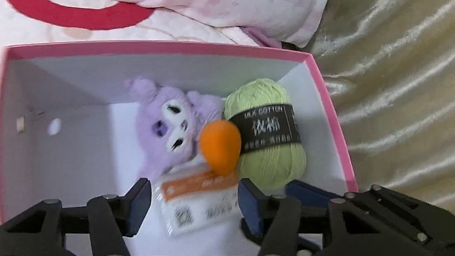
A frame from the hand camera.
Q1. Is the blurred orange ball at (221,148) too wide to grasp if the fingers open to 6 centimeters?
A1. no

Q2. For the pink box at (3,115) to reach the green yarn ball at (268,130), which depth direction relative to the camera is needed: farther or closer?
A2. farther

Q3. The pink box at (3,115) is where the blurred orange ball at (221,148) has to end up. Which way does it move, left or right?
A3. left

